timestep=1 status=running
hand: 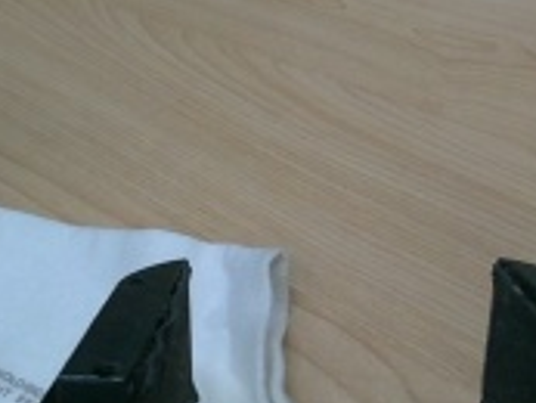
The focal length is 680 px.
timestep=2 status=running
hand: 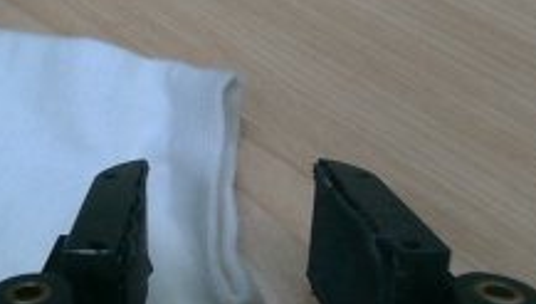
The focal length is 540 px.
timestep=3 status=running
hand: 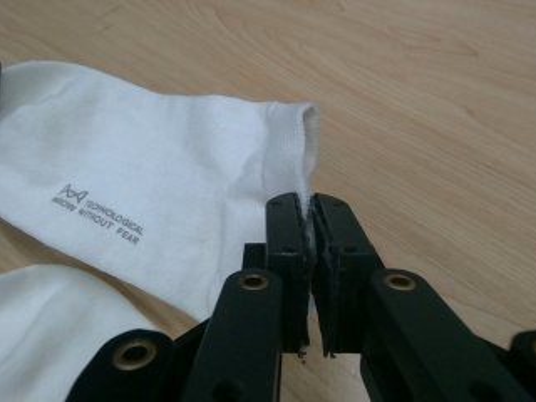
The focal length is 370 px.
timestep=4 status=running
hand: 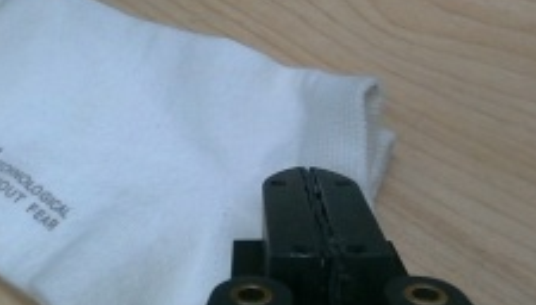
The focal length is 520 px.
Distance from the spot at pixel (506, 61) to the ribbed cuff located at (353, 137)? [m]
0.061m
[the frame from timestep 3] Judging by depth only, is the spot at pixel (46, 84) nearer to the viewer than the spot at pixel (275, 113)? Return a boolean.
false
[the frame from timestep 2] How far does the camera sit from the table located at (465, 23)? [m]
0.166m
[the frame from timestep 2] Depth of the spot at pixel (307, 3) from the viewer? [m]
0.168m
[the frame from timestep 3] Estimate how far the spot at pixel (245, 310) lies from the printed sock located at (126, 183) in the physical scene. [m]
0.102m
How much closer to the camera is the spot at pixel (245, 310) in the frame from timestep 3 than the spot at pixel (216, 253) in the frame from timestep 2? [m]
0.058m
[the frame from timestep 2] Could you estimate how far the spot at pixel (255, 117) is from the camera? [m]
0.145m
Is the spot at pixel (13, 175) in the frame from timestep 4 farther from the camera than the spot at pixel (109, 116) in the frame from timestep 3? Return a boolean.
false
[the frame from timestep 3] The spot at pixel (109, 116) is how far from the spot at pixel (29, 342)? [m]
0.099m
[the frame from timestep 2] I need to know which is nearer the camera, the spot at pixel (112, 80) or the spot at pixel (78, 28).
the spot at pixel (112, 80)
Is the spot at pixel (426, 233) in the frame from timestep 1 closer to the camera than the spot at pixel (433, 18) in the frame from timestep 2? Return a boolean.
false
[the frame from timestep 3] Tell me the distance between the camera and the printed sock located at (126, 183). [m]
0.145m
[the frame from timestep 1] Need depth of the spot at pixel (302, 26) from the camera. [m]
0.310m
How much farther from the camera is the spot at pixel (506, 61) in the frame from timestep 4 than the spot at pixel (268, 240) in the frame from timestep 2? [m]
0.020m
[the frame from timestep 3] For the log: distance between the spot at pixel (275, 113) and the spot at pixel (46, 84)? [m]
0.114m
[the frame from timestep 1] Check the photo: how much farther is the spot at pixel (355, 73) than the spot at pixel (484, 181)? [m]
0.053m
